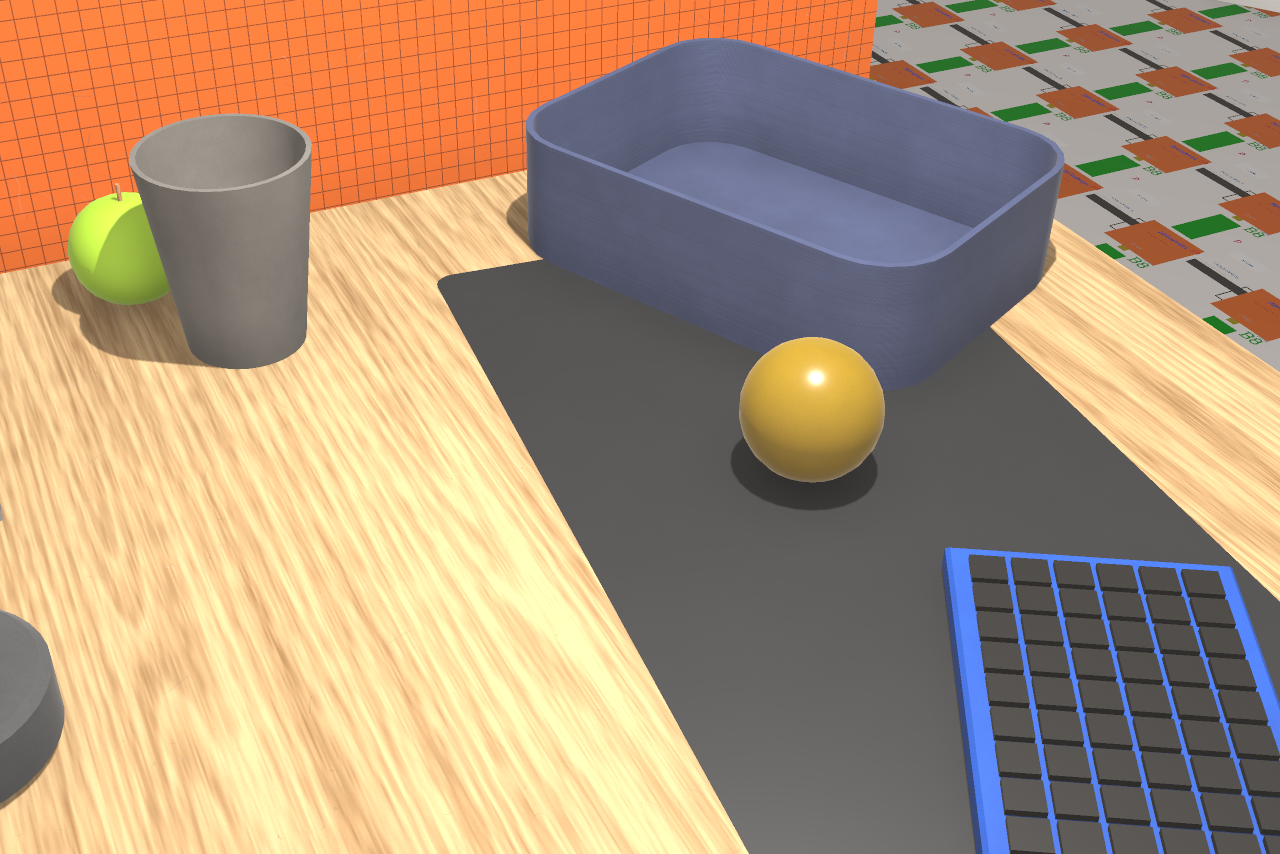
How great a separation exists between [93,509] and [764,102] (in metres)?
0.526

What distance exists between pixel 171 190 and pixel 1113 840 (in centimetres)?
52.5

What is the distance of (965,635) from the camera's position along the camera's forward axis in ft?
2.210

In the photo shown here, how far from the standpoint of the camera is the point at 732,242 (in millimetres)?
853

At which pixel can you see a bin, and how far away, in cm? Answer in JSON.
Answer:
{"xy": [802, 183], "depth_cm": 104.1}

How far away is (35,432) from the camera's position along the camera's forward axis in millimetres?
801

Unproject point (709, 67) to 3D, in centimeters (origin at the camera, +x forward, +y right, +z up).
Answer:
(105.7, 4.7, 24.1)

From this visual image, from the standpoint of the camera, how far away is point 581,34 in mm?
1058

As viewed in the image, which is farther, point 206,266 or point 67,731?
point 206,266

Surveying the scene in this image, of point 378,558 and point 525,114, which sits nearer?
point 378,558

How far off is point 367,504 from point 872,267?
0.281 m

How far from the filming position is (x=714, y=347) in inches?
34.67

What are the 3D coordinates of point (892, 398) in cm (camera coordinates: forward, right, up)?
(84.4, 13.5, 1.5)

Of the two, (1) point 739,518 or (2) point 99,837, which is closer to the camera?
(2) point 99,837

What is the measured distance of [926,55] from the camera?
315.6 cm

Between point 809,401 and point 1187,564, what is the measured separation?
0.611ft

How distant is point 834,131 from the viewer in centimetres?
103.0

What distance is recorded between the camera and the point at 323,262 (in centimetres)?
94.8
